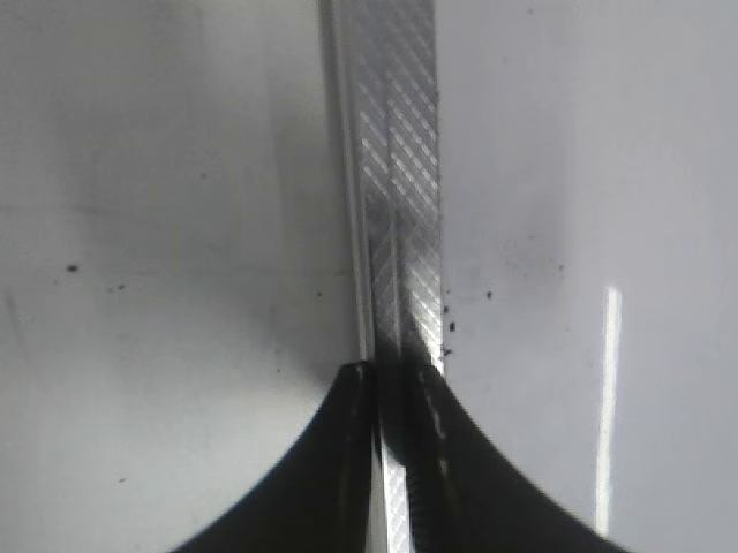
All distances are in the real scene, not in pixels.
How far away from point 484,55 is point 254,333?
74 mm

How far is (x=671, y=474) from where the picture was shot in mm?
157

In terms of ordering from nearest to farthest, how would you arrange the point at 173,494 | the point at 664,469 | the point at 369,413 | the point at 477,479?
the point at 477,479 → the point at 369,413 → the point at 173,494 → the point at 664,469

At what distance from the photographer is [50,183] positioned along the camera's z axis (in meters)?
0.103

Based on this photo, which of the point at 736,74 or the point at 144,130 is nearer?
the point at 144,130

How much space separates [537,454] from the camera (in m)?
0.143

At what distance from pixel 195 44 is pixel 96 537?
104 millimetres

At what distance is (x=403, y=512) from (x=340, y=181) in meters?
0.074

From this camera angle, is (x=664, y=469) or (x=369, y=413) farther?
(x=664, y=469)

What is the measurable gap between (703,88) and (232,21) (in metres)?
0.103

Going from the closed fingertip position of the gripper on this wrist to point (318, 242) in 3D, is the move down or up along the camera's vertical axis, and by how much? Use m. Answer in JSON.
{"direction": "up", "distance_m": 0.035}

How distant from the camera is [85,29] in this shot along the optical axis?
0.098m

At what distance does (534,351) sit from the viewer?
0.441ft

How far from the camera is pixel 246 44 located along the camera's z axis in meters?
0.105

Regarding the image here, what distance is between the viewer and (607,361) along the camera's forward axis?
14.1 cm

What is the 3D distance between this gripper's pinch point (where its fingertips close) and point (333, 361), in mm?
14

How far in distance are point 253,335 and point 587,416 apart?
8.6 cm

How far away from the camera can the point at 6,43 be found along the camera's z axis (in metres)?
0.096

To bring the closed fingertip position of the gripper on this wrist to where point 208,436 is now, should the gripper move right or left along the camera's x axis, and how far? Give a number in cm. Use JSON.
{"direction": "left", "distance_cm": 3.7}

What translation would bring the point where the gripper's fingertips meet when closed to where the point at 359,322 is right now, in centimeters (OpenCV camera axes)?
(-0.4, -1.8, 0.2)

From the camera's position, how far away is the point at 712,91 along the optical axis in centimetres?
12.9

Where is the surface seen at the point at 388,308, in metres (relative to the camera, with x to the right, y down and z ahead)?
(0.004, 0.010, 0.114)

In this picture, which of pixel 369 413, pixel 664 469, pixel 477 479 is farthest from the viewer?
pixel 664 469

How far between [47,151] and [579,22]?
10.5 centimetres

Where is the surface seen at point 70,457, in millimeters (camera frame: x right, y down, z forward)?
(-61, 41, 117)

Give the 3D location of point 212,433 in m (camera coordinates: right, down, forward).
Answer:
(-0.034, 0.038, 0.123)

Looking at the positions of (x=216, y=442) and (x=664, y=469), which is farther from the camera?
(x=664, y=469)
